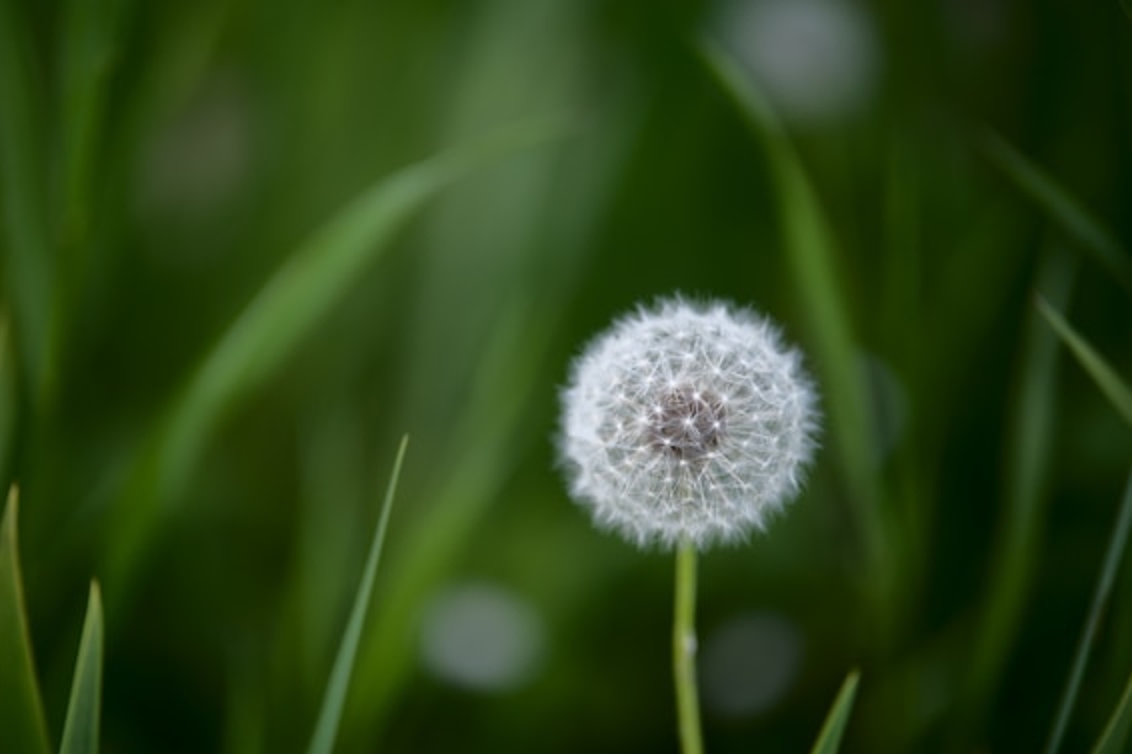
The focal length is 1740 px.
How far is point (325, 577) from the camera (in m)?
0.390
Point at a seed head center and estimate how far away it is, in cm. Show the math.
Location: (687, 425)
Edges: (651, 435), (725, 415)
Apparent size = sqrt((725 - 651)**2 + (435 - 415)**2) = 77 px
Real size ~ 1.3 cm
Distance = focal length * real size / apparent size = 1740 * 1.3 / 77 = 29.4 cm
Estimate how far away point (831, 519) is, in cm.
43.9
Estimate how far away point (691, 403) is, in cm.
29.5
